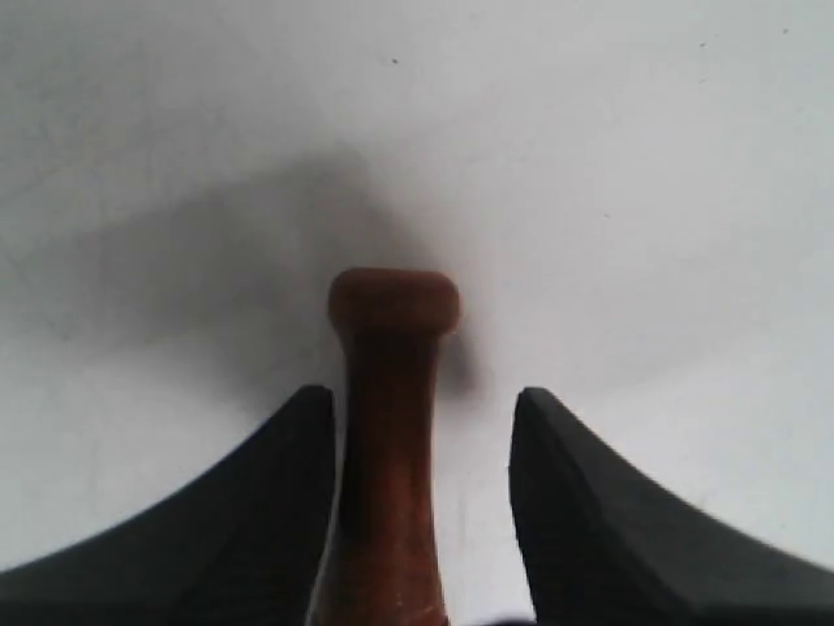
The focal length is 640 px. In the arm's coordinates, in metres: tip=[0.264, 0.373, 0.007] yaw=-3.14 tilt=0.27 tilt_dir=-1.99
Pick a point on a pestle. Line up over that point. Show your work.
Pestle: pixel (388, 393)
Where the gripper would land: (424, 467)
Gap right in the picture ≈ -0.007 m
Gap up in the picture ≈ 0.016 m
Picture right, in the arm's axes = (cos(yaw), sin(yaw)) = (cos(-3.14), sin(-3.14)) = (-1.000, -0.002)
Picture up, in the arm's axes = (-sin(yaw), cos(yaw)) = (0.002, -1.000)
Move = gap right × picture right + gap up × picture up = -0.007 × (-1.000, -0.002) + 0.016 × (0.002, -1.000) = (0.007, -0.016) m
Goal = tip + move = (0.264, 0.373) + (0.007, -0.016) = (0.271, 0.357) m
Length of the move = √(0.007² + (-0.016)²) = 0.017 m
Already lined up (within 0.02 m)? 0.017 < 0.02, so yes
